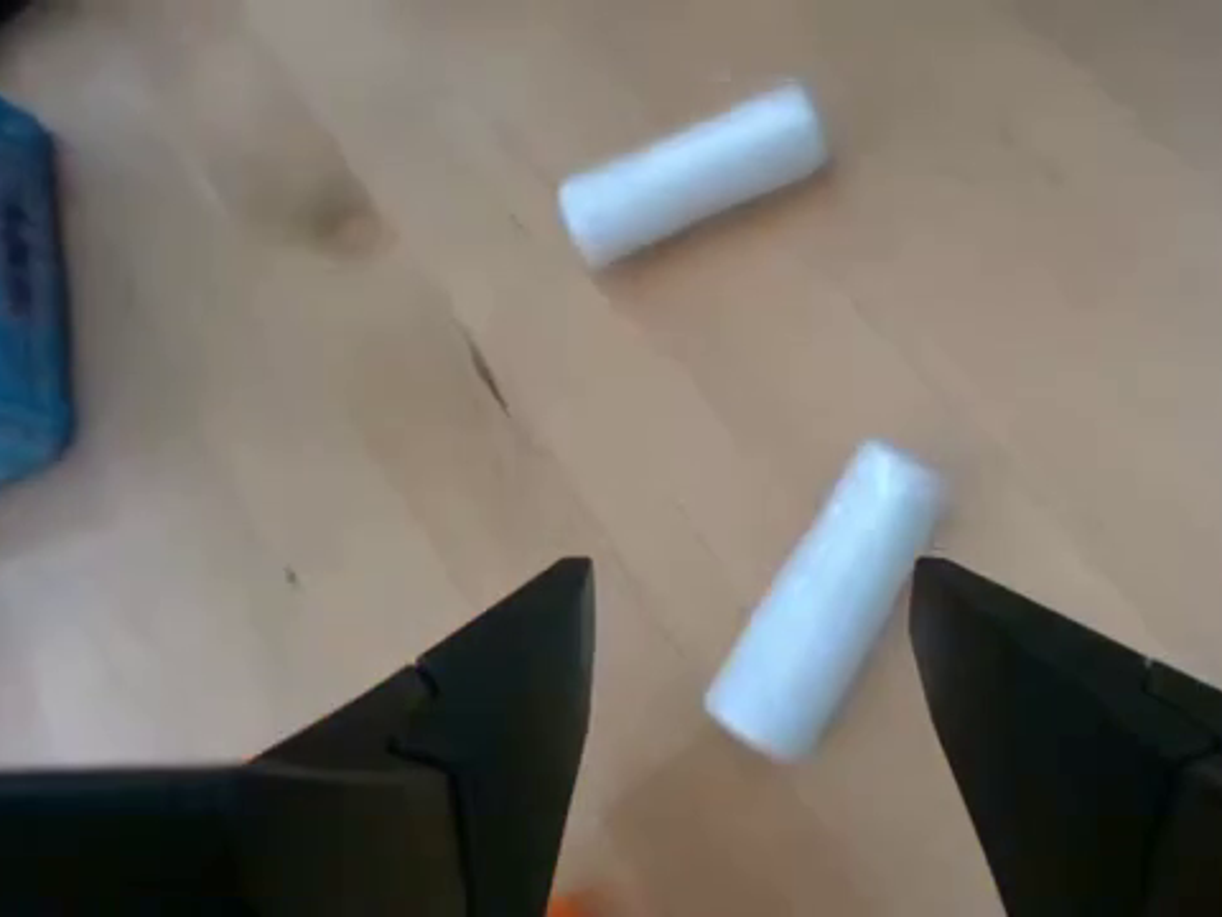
Q: How long does the white stick at pixel (x=749, y=151) measure from end to end? Report lengths in centimeters. Tell me briefly.
A: 7.6 centimetres end to end.
Q: Width of the white stick at pixel (x=749, y=151) please. Report lengths in centimeters. Tell me briefly.
A: It measures about 2.4 centimetres.
Q: please estimate depth for the white stick at pixel (x=749, y=151)
Report lengths in centimeters. Tell me briefly.
A: It's about 22.7 centimetres away.
